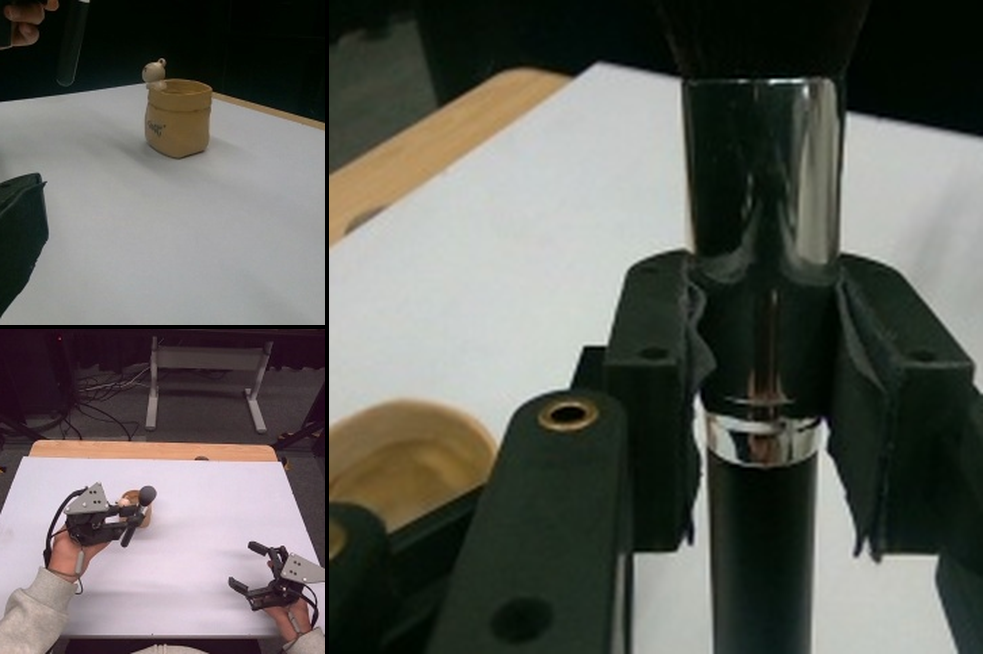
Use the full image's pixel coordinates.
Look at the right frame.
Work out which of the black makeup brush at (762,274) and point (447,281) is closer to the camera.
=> the black makeup brush at (762,274)
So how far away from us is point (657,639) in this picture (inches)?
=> 9.5 inches
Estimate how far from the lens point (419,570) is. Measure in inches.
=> 2.8 inches
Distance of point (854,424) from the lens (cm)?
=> 8.8 centimeters
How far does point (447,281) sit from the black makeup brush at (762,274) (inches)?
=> 13.2 inches
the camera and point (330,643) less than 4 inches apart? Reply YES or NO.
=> YES
